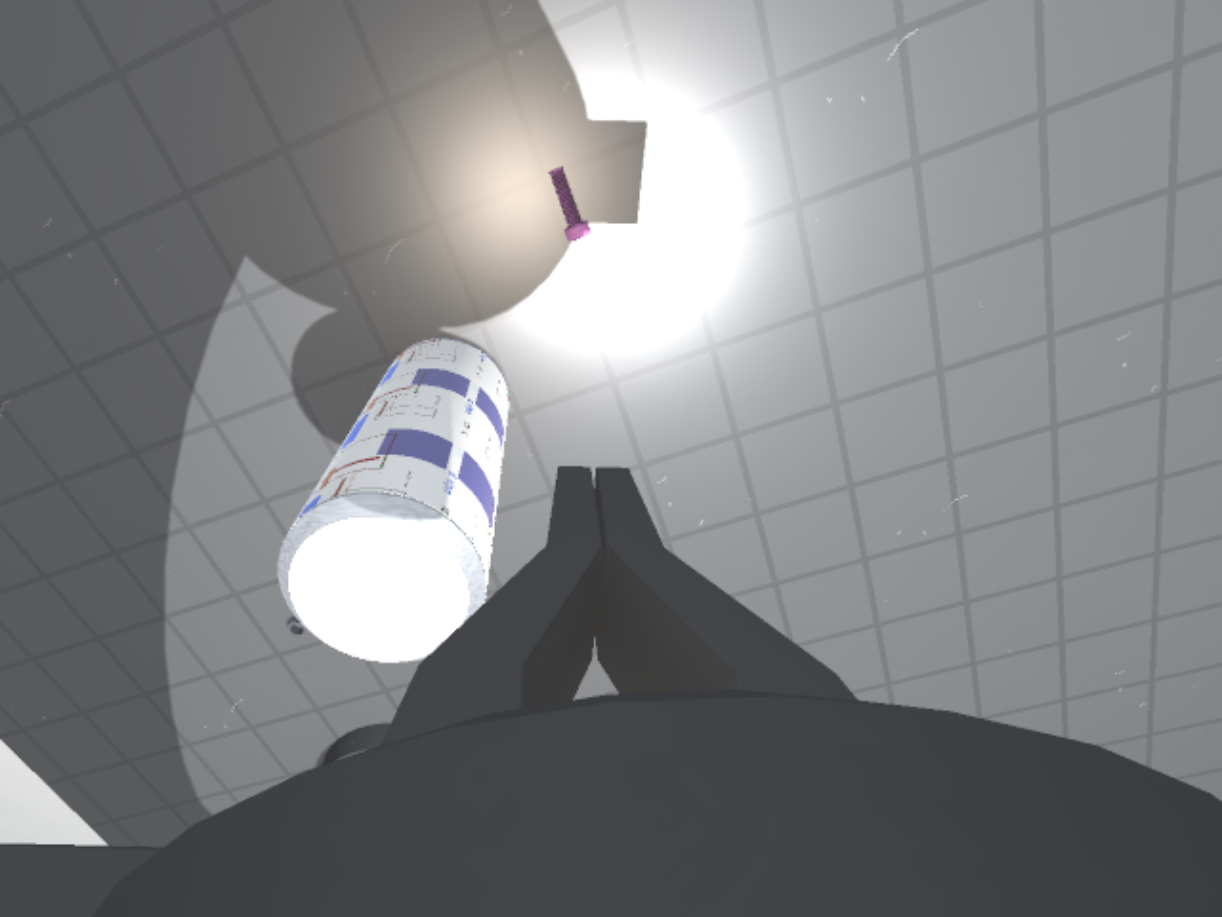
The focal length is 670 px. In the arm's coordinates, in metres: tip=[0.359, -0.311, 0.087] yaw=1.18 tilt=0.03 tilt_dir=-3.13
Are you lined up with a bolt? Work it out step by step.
Bolt: pixel (569, 207)
Going straight down, the gripper lands at: (561, 275)
Offset right in the image: about 0.002 m
Offset up in the image: about 0.027 m
Image right, in the arm's axes = (cos(yaw), sin(yaw)) = (cos(1.18), sin(1.18)) = (0.381, 0.925)
Image up, in the arm's axes = (-sin(yaw), cos(yaw)) = (-0.925, 0.381)
Move = offset right * image right + offset up * image up = 0.002 * (0.381, 0.925) + 0.027 * (-0.925, 0.381) = (-0.024, 0.012) m
Target = tip + move = (0.359, -0.311) + (-0.024, 0.012) = (0.335, -0.299) m
Length of the move = sqrt((-0.024)^2 + 0.012^2) = 0.027 m
Lined up (within 0.02 m)? 0.027 >= 0.02, so no
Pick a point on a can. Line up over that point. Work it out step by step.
Can: pixel (403, 511)
Going straight down, the gripper lands at: (561, 275)
Offset right in the image: about -0.039 m
Offset up in the image: about -0.028 m
Image right, in the arm's axes = (cos(yaw), sin(yaw)) = (cos(1.18), sin(1.18)) = (0.381, 0.925)
Image up, in the arm's axes = (-sin(yaw), cos(yaw)) = (-0.925, 0.381)
Move = offset right * image right + offset up * image up = -0.039 * (0.381, 0.925) + (-0.028) * (-0.925, 0.381) = (0.011, -0.047) m
Target = tip + move = (0.359, -0.311) + (0.011, -0.047) = (0.370, -0.358) m
Length of the move = sqrt(0.011^2 + (-0.047)^2) = 0.048 m
Lined up before moving (within 0.02 m)? 0.048 >= 0.02, so no
